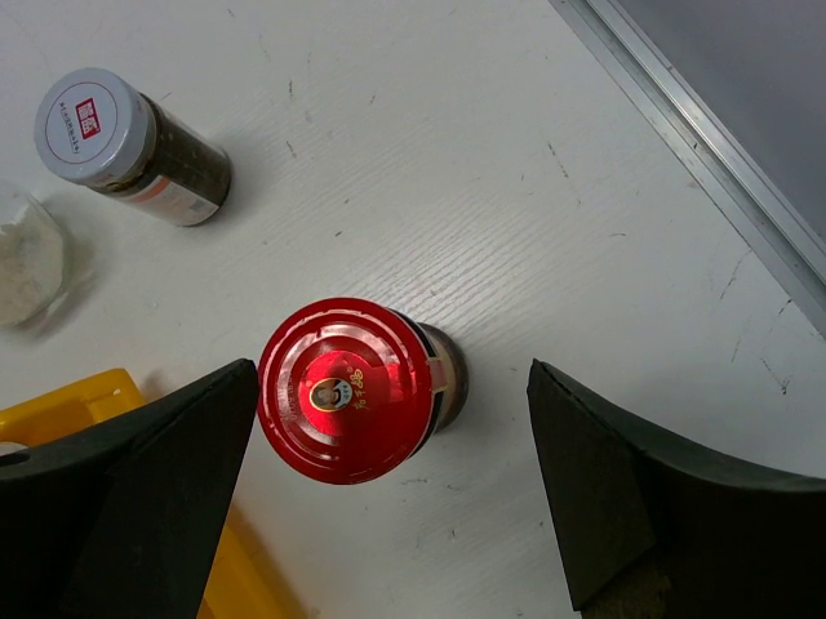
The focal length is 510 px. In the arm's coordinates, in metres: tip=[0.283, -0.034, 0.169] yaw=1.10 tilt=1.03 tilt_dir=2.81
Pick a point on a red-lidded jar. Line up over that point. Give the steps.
Red-lidded jar: at (363, 381)
Going straight down, the gripper lands at: (410, 374)
Gap right in the image: about -0.017 m
Gap up in the image: about -0.003 m
Image right, in the arm's axes = (cos(yaw), sin(yaw)) = (cos(1.10), sin(1.10)) = (0.454, 0.891)
Image up, in the arm's axes = (-sin(yaw), cos(yaw)) = (-0.891, 0.454)
Move = gap right * image right + gap up * image up = -0.017 * (0.454, 0.891) + (-0.003) * (-0.891, 0.454) = (-0.005, -0.017) m
Goal = tip + move = (0.283, -0.034) + (-0.005, -0.017) = (0.278, -0.051) m
Length of the move = sqrt((-0.005)^2 + (-0.017)^2) = 0.018 m
Lined up before moving (within 0.02 m)? 0.018 < 0.02, so yes
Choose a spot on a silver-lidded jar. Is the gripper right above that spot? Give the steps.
Silver-lidded jar: at (105, 136)
Going straight down, the gripper lands at: (410, 374)
Gap right in the image: about -0.170 m
Gap up in the image: about 0.120 m
Image right, in the arm's axes = (cos(yaw), sin(yaw)) = (cos(1.10), sin(1.10)) = (0.454, 0.891)
Image up, in the arm's axes = (-sin(yaw), cos(yaw)) = (-0.891, 0.454)
Move = gap right * image right + gap up * image up = -0.170 * (0.454, 0.891) + 0.120 * (-0.891, 0.454) = (-0.184, -0.097) m
Goal = tip + move = (0.283, -0.034) + (-0.184, -0.097) = (0.099, -0.131) m
Length of the move = sqrt((-0.184)^2 + (-0.097)^2) = 0.208 m
Lined up (within 0.02 m)? 0.208 >= 0.02, so no
